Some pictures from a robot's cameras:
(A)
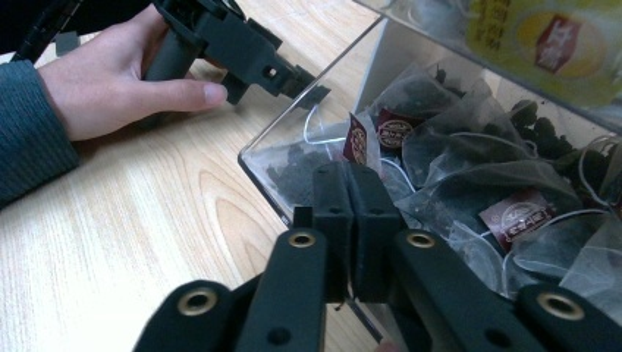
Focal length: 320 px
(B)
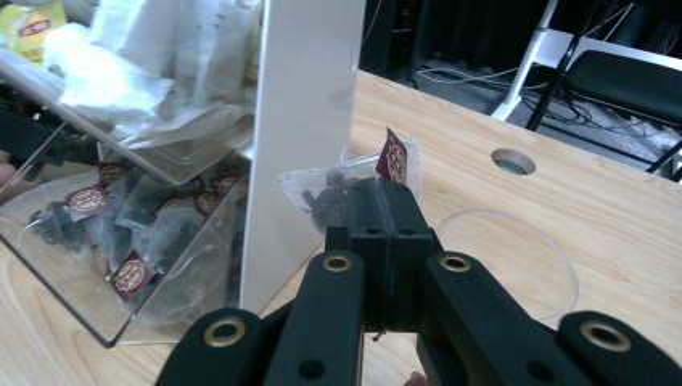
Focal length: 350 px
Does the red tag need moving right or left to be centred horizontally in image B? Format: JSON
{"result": "right"}
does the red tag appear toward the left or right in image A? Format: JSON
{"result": "right"}
